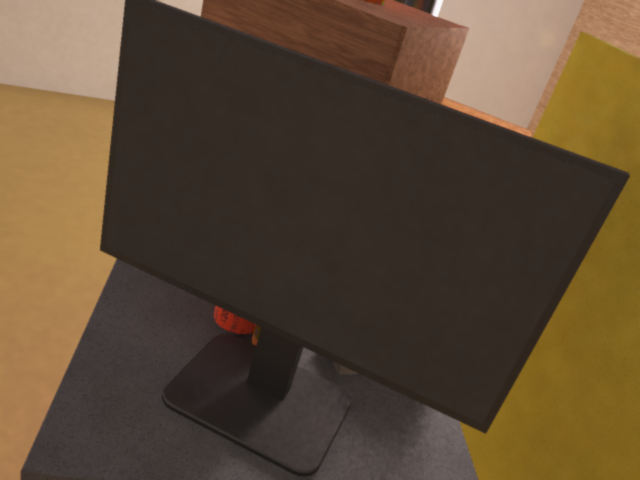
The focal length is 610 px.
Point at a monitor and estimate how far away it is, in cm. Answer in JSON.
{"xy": [334, 230], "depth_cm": 66.6}
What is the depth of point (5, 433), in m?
1.586
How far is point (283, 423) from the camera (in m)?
0.771
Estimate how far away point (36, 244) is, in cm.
231.5
